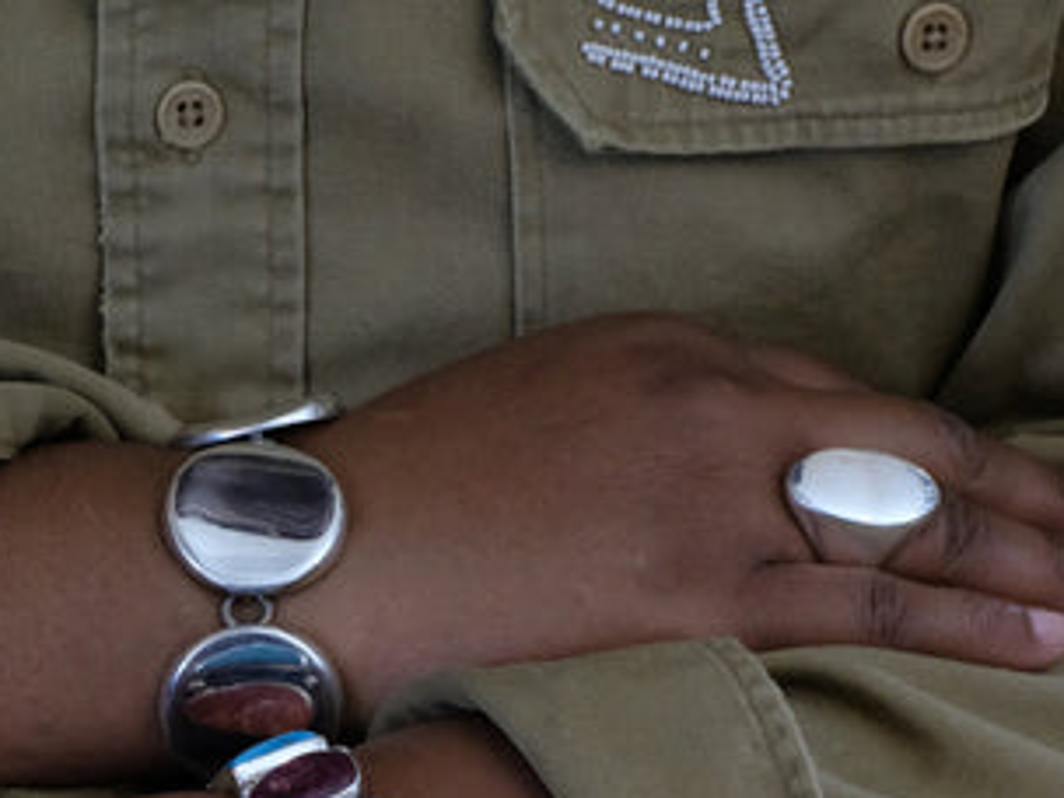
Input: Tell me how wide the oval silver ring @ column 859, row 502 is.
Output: 2.6 cm.
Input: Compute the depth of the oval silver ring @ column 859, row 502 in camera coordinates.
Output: 60.7 cm.
